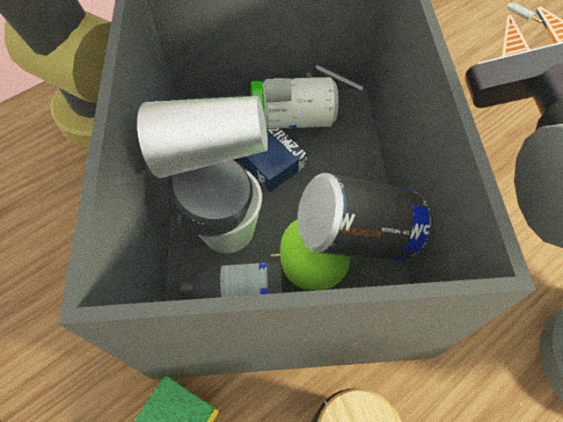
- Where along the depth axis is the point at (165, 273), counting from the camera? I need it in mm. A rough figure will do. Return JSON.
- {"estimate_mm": 516}
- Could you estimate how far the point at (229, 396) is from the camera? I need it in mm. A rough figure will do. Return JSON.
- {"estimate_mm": 458}
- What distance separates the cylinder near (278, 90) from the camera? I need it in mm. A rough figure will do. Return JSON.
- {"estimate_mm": 514}
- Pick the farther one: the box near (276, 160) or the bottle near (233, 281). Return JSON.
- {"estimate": "box"}
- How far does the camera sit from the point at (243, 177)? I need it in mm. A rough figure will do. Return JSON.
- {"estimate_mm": 459}
